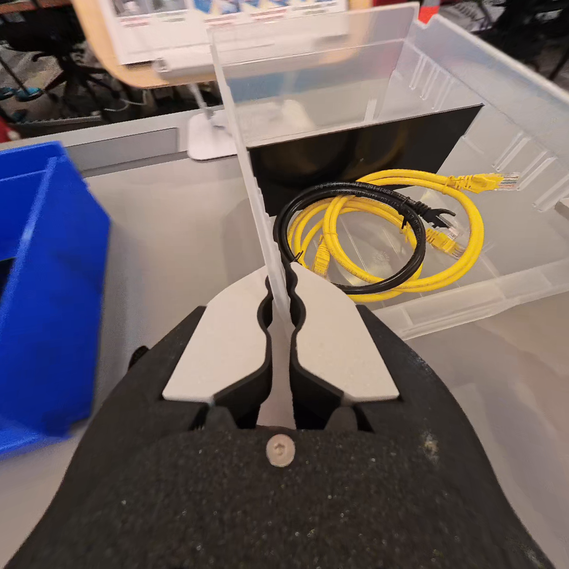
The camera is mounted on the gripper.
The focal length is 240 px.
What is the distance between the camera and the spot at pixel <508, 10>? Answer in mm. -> 1910 mm
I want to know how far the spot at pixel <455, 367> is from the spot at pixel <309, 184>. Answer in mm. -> 212 mm
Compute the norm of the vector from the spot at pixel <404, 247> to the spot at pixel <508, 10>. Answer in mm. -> 3210 mm
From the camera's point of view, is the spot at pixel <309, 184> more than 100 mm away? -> yes
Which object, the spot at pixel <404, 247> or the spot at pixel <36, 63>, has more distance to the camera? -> the spot at pixel <36, 63>
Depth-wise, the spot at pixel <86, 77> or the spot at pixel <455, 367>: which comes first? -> the spot at pixel <455, 367>
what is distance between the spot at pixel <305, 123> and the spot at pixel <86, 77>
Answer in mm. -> 2984 mm
